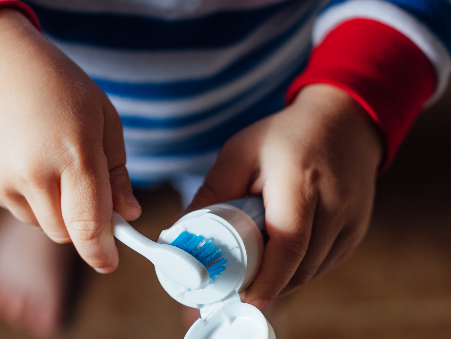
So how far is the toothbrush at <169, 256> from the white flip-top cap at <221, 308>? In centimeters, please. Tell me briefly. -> approx 2.8 centimeters
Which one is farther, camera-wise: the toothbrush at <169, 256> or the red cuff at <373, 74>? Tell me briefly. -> The red cuff, by depth.
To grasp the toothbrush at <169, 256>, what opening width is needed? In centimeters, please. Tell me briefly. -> Just about 1.4 centimeters.
